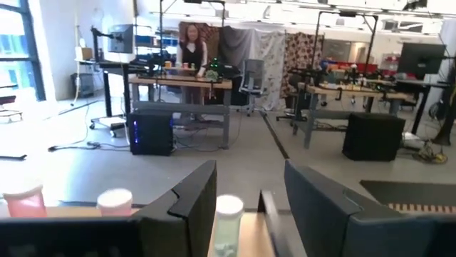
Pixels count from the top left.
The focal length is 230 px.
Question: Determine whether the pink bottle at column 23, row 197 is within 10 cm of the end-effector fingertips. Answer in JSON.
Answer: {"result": false}

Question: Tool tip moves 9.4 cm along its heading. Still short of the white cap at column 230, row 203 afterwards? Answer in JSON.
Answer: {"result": false}

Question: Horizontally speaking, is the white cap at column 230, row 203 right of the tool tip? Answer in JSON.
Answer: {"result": false}

